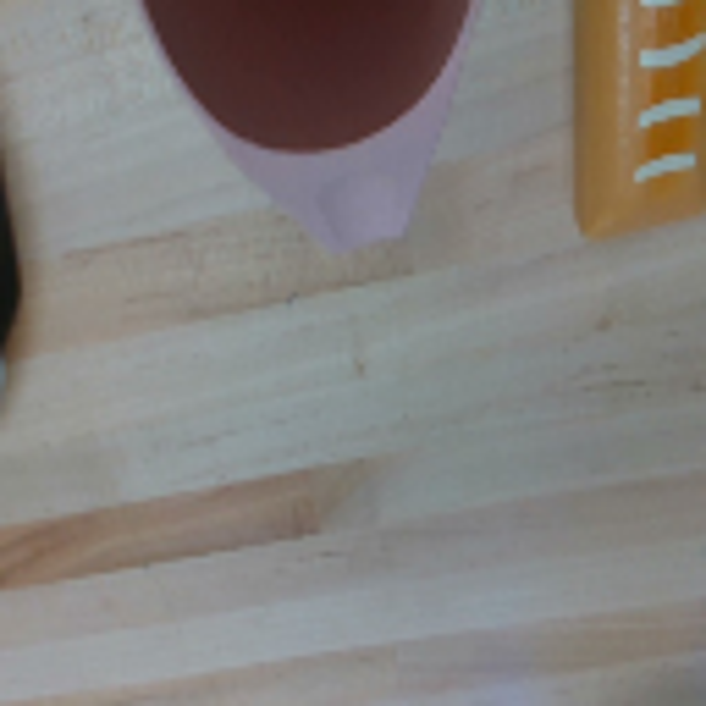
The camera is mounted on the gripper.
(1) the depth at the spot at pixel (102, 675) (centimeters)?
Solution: roughly 42.8 cm
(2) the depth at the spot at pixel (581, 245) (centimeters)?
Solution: roughly 29.1 cm
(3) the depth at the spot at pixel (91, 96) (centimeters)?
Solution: roughly 26.8 cm
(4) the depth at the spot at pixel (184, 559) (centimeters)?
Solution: roughly 38.2 cm
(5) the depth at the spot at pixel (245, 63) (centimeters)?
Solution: roughly 18.9 cm
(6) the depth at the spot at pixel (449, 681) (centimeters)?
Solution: roughly 42.2 cm
